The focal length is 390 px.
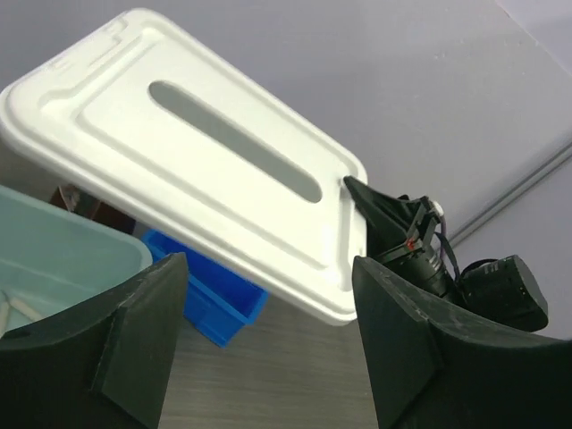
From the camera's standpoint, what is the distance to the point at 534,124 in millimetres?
885

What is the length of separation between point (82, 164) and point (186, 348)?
15.63 inches

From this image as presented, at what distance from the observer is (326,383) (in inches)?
25.80

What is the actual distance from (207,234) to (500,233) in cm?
97.0

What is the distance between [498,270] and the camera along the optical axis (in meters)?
0.380

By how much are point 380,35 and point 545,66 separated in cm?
36.6

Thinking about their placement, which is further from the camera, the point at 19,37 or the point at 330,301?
the point at 19,37

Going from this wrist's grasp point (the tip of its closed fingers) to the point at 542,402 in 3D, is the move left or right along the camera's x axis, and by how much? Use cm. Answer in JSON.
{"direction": "right", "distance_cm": 4.2}

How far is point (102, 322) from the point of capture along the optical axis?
8.0cm

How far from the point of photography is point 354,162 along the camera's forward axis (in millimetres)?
423

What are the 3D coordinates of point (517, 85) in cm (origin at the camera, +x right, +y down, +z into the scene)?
(48.1, -26.8, 80.8)

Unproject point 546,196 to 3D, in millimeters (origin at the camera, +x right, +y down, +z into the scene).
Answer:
(629, -44, 943)

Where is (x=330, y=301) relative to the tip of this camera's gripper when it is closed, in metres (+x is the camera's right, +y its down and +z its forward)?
(0.040, 0.046, 0.138)

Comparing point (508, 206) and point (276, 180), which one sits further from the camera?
point (508, 206)

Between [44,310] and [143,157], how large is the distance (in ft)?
1.123

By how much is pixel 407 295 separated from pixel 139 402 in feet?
0.247

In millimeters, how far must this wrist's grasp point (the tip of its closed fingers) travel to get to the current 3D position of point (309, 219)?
187

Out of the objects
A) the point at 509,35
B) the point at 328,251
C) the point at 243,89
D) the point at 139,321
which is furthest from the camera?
the point at 509,35

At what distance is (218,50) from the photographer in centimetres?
67.3

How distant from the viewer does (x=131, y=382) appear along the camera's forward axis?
3.68 inches

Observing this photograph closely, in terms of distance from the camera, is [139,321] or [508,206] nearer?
[139,321]

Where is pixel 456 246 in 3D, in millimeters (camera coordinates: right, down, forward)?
(484, 90, 1109)

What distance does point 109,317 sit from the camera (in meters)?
0.083

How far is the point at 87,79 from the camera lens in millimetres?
258

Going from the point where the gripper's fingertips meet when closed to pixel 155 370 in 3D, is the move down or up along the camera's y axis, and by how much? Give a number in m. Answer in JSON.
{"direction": "down", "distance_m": 0.027}

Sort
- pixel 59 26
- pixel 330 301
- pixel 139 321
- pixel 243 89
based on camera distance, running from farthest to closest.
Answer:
1. pixel 59 26
2. pixel 243 89
3. pixel 330 301
4. pixel 139 321

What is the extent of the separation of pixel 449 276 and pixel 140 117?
33.3 centimetres
